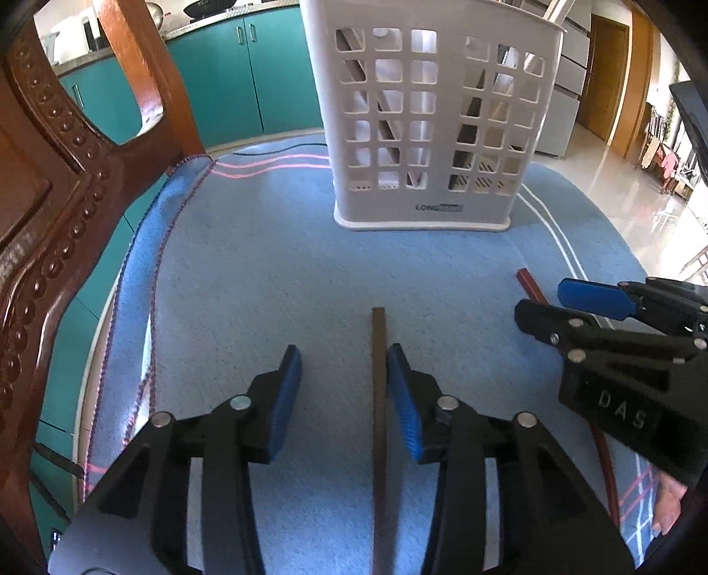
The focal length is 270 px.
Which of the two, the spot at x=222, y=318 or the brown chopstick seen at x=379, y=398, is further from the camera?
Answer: the spot at x=222, y=318
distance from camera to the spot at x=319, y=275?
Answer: around 15.8 centimeters
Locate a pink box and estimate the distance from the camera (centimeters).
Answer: pink box not visible
